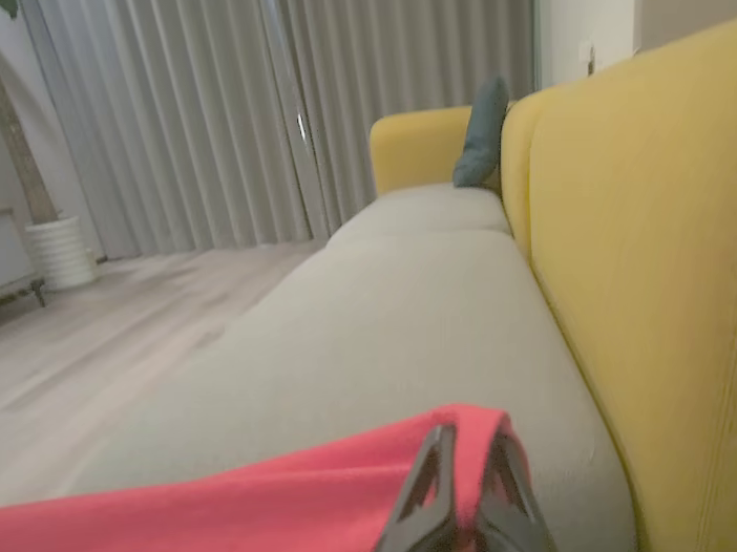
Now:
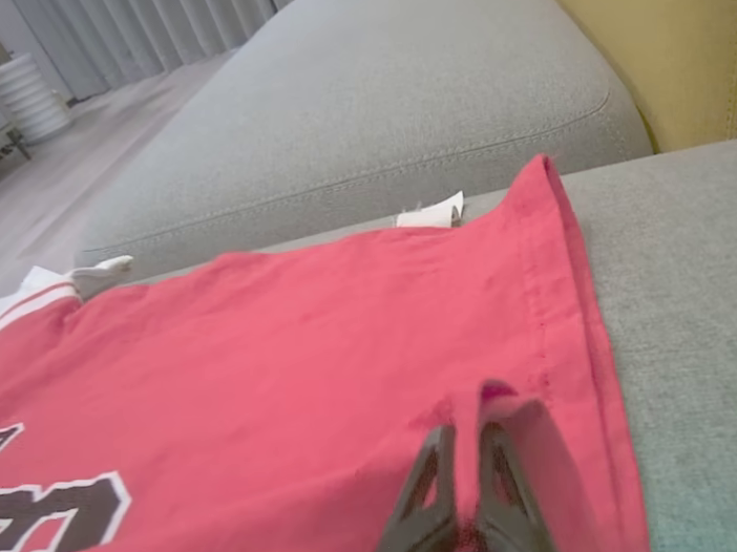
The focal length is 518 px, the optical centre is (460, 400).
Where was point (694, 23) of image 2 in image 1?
[676, 433]
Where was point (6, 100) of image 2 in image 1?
[41, 252]
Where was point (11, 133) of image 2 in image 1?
[34, 282]
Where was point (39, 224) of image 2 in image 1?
[31, 378]
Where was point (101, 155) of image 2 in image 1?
[114, 320]
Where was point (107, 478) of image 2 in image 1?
out of view
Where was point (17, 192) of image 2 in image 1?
[20, 339]
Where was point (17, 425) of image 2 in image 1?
out of view
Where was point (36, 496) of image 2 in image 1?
out of view
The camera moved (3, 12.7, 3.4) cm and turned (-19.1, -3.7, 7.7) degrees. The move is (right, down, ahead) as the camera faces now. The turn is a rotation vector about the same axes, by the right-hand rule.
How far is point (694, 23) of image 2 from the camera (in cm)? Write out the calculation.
In image 1: (676, 433)
Lens distortion: too large to triangulate
Estimated depth ≈ 34.6 cm
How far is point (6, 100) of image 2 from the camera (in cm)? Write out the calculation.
In image 1: (41, 252)
Lens distortion: too large to triangulate
Estimated depth ≈ 243.9 cm
